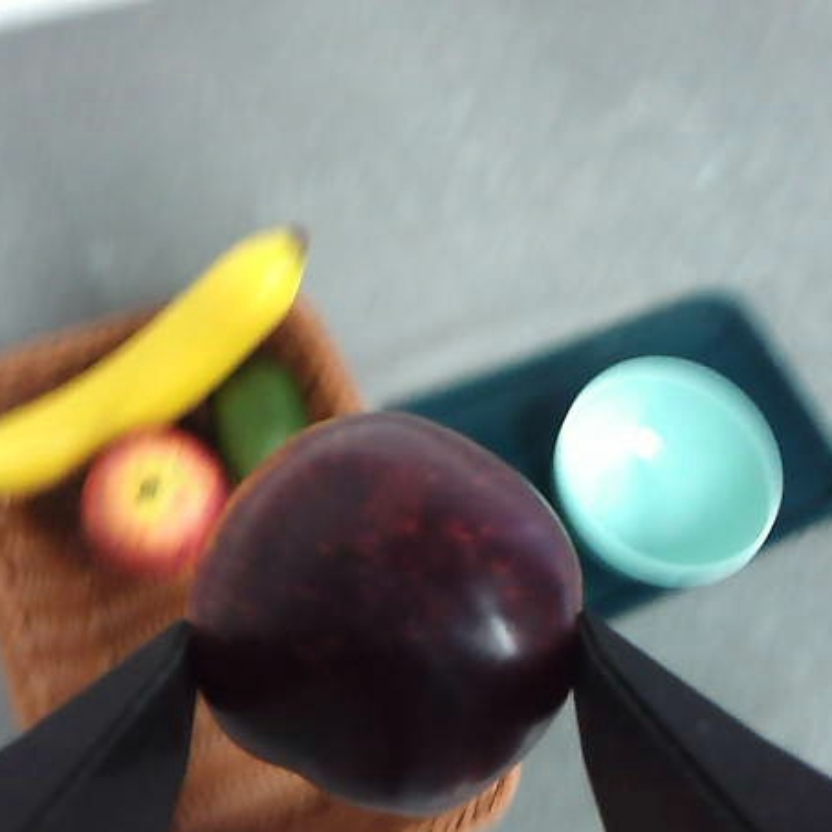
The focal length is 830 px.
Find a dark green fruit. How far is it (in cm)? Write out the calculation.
Position in the image: (259, 411)
Endpoints: (217, 444), (294, 379)
Span in pixels = sqrt((294 - 217)^2 + (444 - 379)^2) = 101 px
True span ≈ 5.2 cm
Distance = focal length * true span / span in pixels = 830 * 5.2 / 101 = 42.7 cm
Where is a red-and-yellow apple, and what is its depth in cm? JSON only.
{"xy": [153, 503], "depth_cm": 38.1}
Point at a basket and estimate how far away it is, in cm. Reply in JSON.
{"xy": [17, 605], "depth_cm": 38.3}
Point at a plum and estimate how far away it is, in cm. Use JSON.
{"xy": [389, 631], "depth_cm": 10.4}
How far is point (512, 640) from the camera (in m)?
0.11
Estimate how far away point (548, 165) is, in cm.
58.2
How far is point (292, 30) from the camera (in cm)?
59.8
